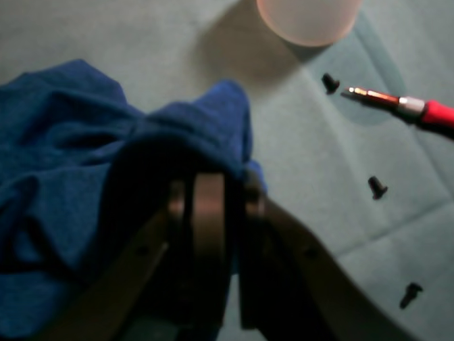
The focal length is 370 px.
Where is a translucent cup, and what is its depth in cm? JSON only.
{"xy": [310, 1], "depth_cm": 25.6}
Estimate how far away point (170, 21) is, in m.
0.29
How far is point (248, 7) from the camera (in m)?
0.30
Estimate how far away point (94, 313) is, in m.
0.07
